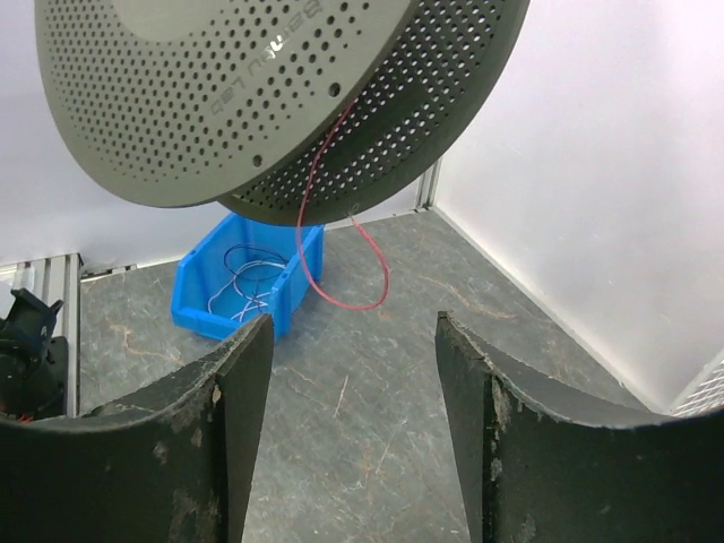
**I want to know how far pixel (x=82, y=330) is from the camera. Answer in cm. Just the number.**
64.5

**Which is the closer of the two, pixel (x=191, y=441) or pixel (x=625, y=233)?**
pixel (x=191, y=441)

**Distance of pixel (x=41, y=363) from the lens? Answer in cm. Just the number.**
50.2

